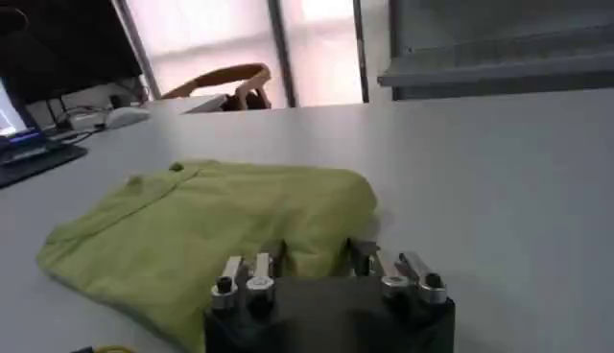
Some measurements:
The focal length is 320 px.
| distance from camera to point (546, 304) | 16.8 centimeters |
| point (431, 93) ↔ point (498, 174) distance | 116.0 centimeters |
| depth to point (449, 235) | 22.9 centimeters |
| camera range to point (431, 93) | 133.6 centimeters |
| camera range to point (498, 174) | 28.8 centimeters |
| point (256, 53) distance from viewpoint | 192.3 centimeters |
